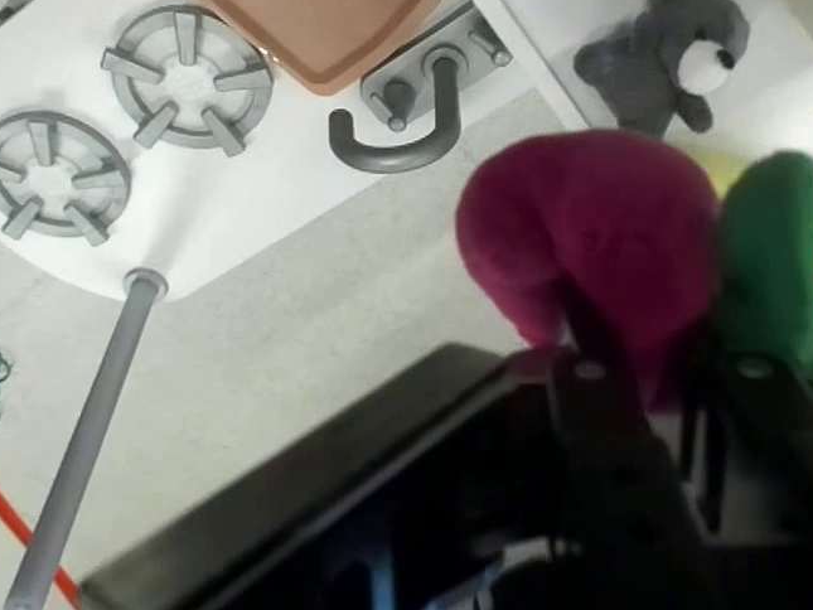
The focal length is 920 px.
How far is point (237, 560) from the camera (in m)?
0.09
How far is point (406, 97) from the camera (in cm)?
76.6
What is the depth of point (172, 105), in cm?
79.4
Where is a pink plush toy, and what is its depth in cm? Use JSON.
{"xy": [616, 227], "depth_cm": 15.1}
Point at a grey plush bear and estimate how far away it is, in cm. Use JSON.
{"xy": [667, 52], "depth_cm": 33.5}
